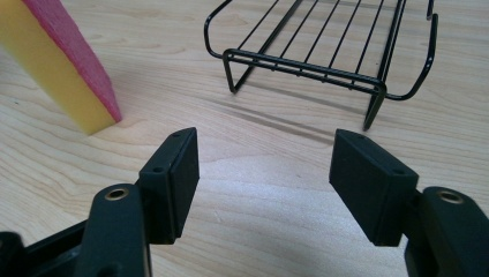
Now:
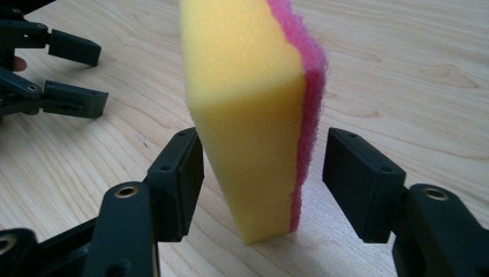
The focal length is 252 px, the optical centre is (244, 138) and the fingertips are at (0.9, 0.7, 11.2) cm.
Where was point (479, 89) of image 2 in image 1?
[247, 24]
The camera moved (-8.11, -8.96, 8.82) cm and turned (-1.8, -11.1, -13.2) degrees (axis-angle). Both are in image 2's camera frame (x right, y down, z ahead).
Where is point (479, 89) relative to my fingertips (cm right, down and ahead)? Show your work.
In image 1: (247, 24)
Lens distortion: small
With the camera's turn undone = (247, 24) rotated by (1.8, 11.1, 13.2) degrees = (325, 20)
Parallax in x = 325 - 479 = -154 px
Pixels from centre = 325 - 244 = 81 px
Depth = (focal length * move right - pixels from centre * move ahead) / parallax = (252 * (-8.11) - 81 * 8.82) / (-154) = (-2043.72 - 714.42) / (-154) = -2758.14 / (-154) = 17.9 cm
Right of the camera ≈ 16.9 cm
Down from the camera ≈ -3.5 cm
From the fingertips = (right, down, depth) - fingertips = (16.9, -3.5, 17.9) - (0.9, 0.7, 11.2) = (16.0, -4.2, 6.7) cm
Would the fingertips close on that exact spot? no
